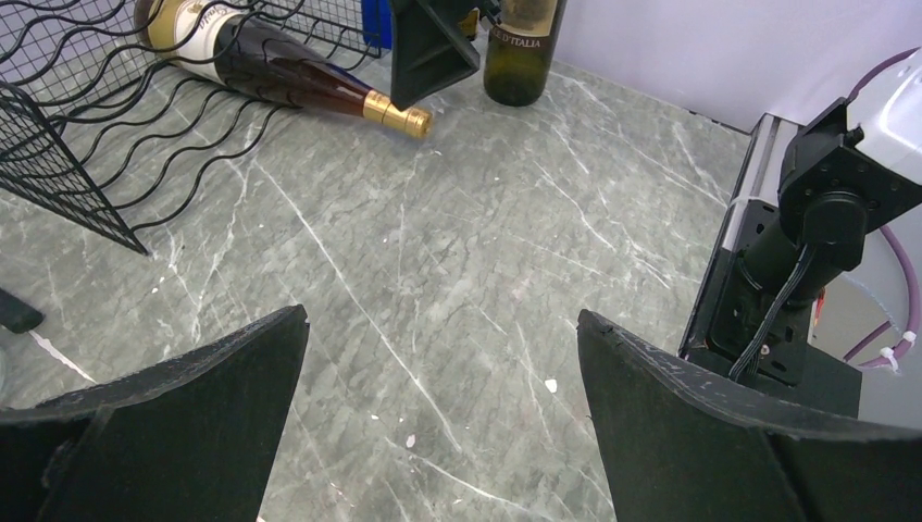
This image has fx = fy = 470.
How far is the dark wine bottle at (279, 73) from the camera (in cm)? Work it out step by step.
Actual size ≈ 6.6 cm
Opposite edges: (269, 100), (294, 38)
Size in pixels = √((294 - 269)² + (100 - 38)²) = 67 px
Depth = focal length · actual size / size in pixels = 470 · 6.6 / 67 = 46.3 cm
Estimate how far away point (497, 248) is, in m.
0.412
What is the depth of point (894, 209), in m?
0.292
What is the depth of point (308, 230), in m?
0.405
